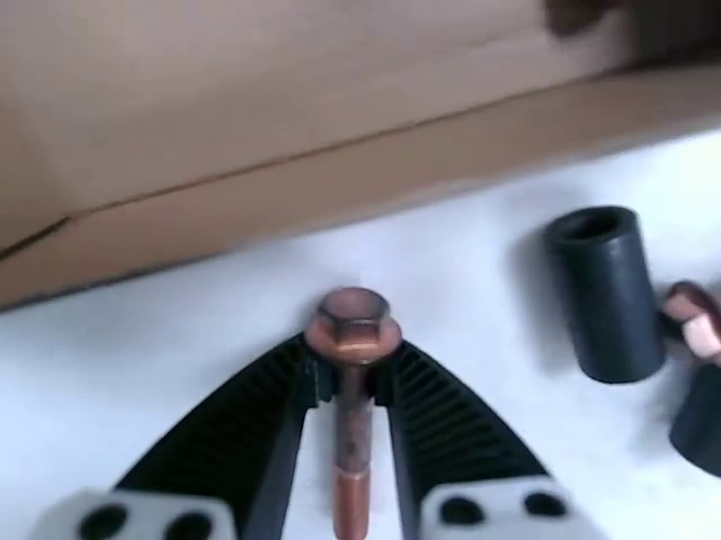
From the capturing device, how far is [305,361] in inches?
4.49

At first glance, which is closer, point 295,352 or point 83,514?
point 83,514

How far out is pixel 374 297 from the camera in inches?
4.83

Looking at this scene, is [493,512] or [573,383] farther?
[573,383]

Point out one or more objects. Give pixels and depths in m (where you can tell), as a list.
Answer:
- copper hex-head bolt (353, 329): 0.111 m
- brown cardboard box (282, 170)

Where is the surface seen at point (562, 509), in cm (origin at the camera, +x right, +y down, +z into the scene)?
(3.1, 3.6, 7.5)

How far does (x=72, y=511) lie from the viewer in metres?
0.073

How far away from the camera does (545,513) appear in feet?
0.247

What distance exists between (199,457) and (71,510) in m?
0.019

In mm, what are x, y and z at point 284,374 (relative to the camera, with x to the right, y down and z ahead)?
(-14, 23, 109)

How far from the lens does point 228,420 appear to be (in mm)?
93

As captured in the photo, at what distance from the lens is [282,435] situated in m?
0.094

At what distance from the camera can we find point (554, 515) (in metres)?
0.075

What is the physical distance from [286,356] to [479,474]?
5.0cm

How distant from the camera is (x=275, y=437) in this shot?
0.299 feet

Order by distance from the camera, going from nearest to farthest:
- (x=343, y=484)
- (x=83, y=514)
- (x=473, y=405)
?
(x=83, y=514)
(x=473, y=405)
(x=343, y=484)

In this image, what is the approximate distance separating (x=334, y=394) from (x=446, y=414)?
1.33 inches

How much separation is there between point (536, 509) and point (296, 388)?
51 mm
